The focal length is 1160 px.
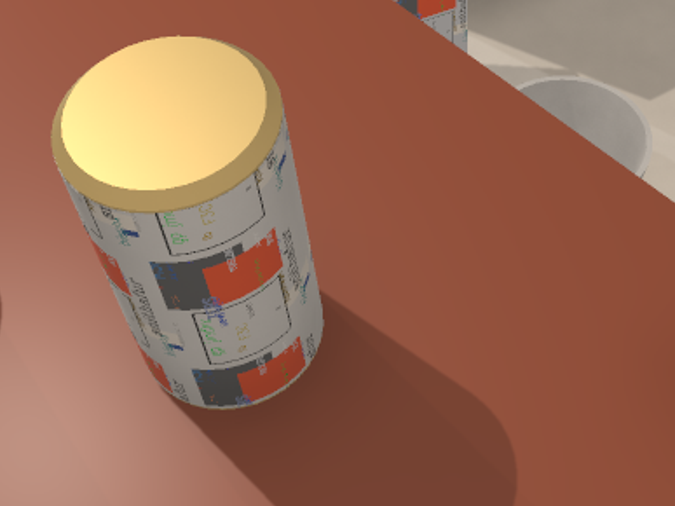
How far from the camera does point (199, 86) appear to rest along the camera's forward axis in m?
0.33

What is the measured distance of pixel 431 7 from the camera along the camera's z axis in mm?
630

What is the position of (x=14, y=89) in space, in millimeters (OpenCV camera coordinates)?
(-141, -71, 508)

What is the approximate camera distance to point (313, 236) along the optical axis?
0.45 m

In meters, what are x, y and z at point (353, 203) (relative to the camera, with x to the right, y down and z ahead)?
(0.006, -0.020, 0.455)

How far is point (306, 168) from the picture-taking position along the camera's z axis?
1.534 ft

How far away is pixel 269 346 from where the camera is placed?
380 millimetres

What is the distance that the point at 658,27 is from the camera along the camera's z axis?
30.07 inches

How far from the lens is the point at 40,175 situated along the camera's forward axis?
478 mm

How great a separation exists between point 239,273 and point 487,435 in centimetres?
10.9

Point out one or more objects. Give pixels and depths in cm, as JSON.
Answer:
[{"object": "can", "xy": [196, 215], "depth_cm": 31.5}]

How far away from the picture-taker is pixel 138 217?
31.4 cm
